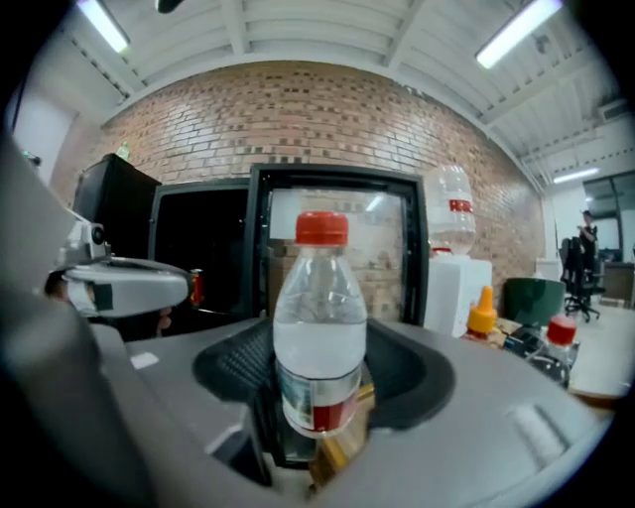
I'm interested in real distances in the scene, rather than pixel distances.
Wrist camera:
Straight-line distance, the spot at pixel [295, 113] to the spot at pixel [378, 132]? Use a full sentence.
Answer:
The real-world distance between the spot at pixel [295, 113] and the spot at pixel [378, 132] is approximately 21.2 inches.
How far does the camera sit from the spot at pixel [336, 207]? Use a full sentence.
Answer:
The camera is separated from the spot at pixel [336, 207] by 12.1 inches.
What's the camera's distance to the spot at pixel [342, 306]? Answer in a sentence.
Answer:
The distance between the camera and the spot at pixel [342, 306] comes out to 2.7 inches.
